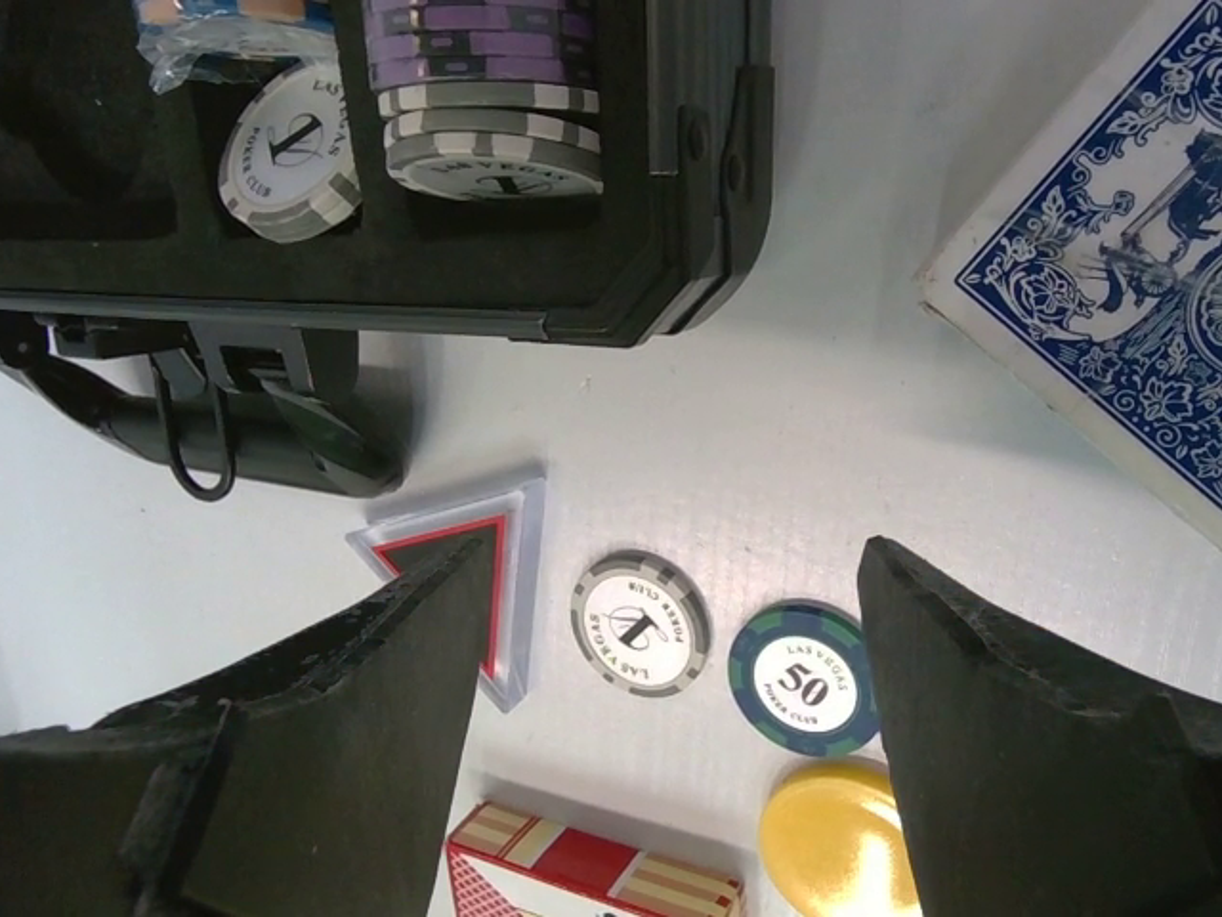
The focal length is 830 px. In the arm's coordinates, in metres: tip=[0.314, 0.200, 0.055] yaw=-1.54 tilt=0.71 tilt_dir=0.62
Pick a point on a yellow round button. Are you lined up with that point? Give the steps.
Yellow round button: at (829, 820)
Where the gripper would land if lowered straight down: (765, 473)
Gap right in the image ≈ 0.021 m
Gap up in the image ≈ -0.087 m
Image right, in the arm's axes = (cos(yaw), sin(yaw)) = (cos(-1.54), sin(-1.54)) = (0.031, -1.000)
Image up, in the arm's axes = (-sin(yaw), cos(yaw)) = (1.000, 0.031)
Move = gap right · image right + gap up · image up = 0.021 · (0.031, -1.000) + (-0.087) · (1.000, 0.031) = (-0.086, -0.024) m
Target = tip + move = (0.314, 0.200) + (-0.086, -0.024) = (0.228, 0.176) m
Length of the move = √((-0.086)² + (-0.024)²) = 0.089 m
Lined up (within 0.02 m)? 0.089 ≥ 0.02, so no
